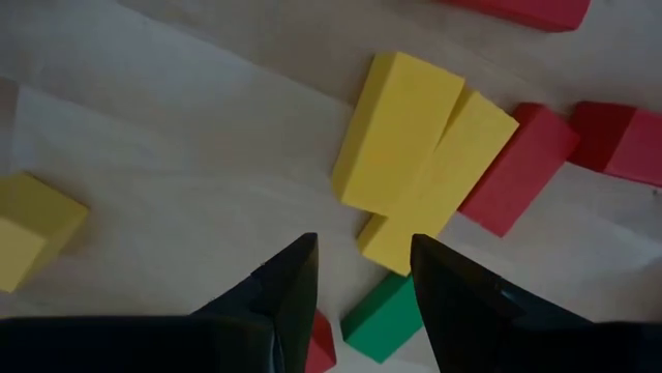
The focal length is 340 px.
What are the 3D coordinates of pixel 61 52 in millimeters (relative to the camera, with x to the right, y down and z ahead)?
(-105, -52, 129)

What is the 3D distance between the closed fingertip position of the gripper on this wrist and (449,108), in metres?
0.060

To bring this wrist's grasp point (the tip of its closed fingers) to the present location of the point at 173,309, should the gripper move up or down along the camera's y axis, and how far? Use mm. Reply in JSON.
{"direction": "down", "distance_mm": 44}

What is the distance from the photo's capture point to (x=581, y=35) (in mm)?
151

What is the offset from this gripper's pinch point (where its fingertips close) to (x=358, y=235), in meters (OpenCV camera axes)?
(0.002, 0.006, 0.062)

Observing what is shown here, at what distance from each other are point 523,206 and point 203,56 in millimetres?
160

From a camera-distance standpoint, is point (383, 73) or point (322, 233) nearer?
point (383, 73)

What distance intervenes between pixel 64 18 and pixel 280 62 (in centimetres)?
8.1

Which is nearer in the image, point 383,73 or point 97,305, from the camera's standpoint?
point 383,73

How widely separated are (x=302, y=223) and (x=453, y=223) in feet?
0.257

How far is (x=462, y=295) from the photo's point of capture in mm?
71

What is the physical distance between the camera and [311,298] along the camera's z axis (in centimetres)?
9.8

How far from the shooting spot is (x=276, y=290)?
67 mm

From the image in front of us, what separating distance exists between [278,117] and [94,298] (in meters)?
0.129

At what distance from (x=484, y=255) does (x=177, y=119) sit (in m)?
0.169

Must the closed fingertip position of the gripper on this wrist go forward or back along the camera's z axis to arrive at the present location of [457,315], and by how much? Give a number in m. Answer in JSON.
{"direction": "back", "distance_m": 0.035}

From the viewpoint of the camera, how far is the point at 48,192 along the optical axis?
0.140 meters

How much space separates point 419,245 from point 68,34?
5.88 inches

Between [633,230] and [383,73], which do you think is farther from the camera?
[633,230]

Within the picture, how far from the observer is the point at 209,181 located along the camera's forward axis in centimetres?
15.2

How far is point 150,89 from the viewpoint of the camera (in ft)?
0.449

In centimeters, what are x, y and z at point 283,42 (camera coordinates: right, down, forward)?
(-2.0, -5.9, 13.7)

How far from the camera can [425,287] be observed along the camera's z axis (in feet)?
0.297

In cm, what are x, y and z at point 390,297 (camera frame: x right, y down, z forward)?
(2.9, 5.6, 17.2)

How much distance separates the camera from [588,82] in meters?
0.158
